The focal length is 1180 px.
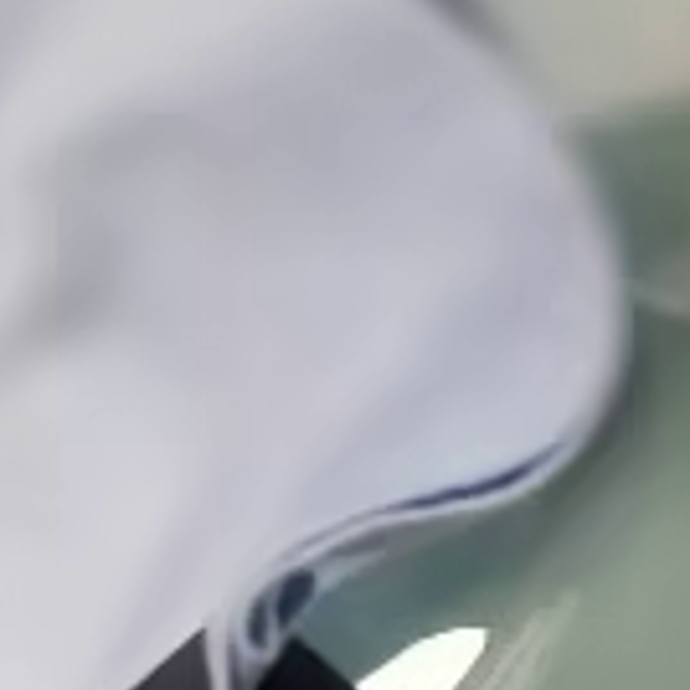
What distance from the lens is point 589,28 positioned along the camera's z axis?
151 mm

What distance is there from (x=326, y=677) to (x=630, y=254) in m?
0.07

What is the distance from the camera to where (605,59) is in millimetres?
152

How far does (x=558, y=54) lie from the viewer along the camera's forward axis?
15.4cm

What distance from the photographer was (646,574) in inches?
7.05

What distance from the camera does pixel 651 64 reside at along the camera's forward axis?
149mm

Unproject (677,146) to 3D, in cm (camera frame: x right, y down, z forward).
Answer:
(4.0, -2.4, 15.2)

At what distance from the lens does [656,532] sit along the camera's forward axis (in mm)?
175

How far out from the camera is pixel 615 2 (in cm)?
14.8

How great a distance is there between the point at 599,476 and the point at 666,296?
30 mm

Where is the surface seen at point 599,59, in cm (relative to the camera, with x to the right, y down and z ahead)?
(3.1, -3.5, 15.2)

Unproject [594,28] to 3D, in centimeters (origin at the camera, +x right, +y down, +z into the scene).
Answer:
(3.0, -3.8, 15.1)

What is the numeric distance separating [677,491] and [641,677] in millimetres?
35

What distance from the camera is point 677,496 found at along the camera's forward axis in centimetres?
17.1

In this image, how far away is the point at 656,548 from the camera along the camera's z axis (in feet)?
0.58
